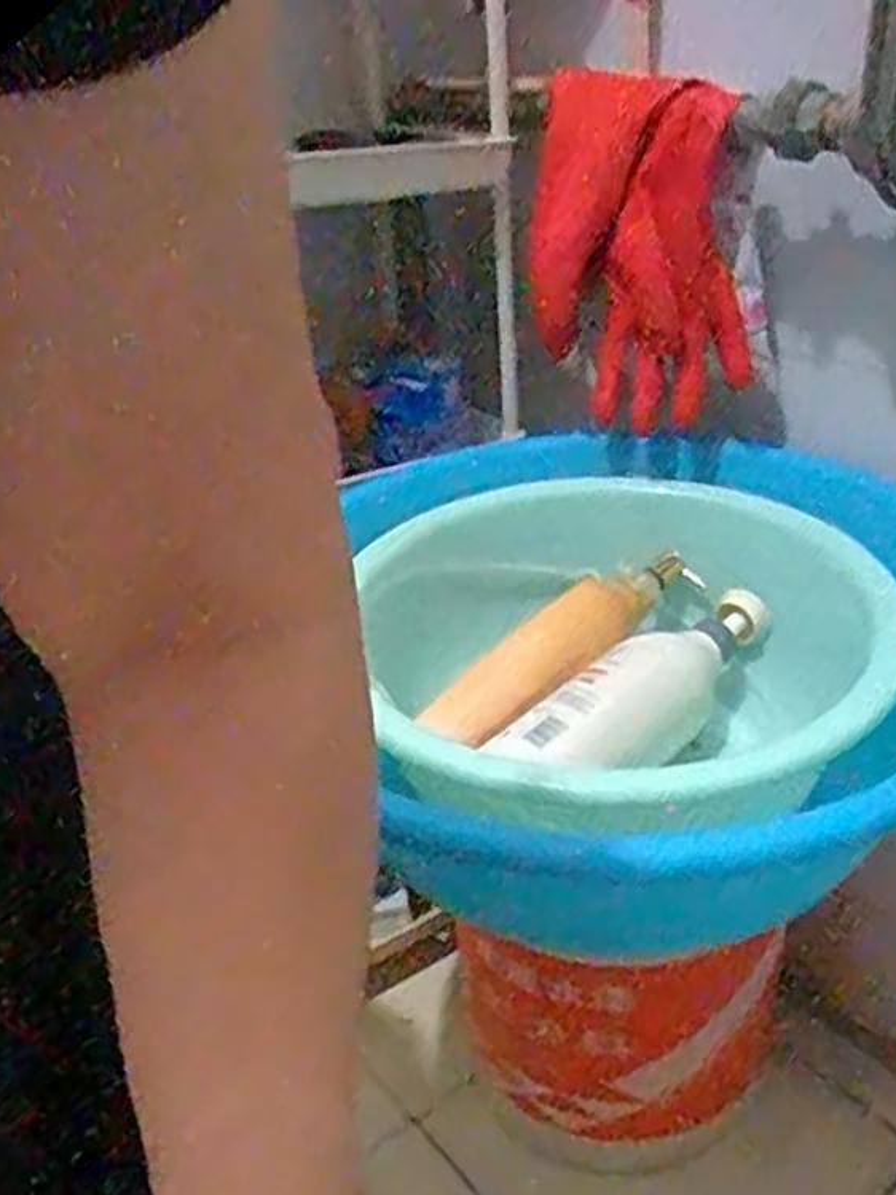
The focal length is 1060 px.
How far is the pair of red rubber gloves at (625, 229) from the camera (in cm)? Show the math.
Opposite edges: (627, 72), (644, 435)
Physical size ≈ 27.1 cm
Size in the image = √((644 − 627)² + (435 − 72)²) = 363 px
Depth = focal length × physical size ÷ size in the image = 1060 × 27.1 ÷ 363 = 79.1 cm
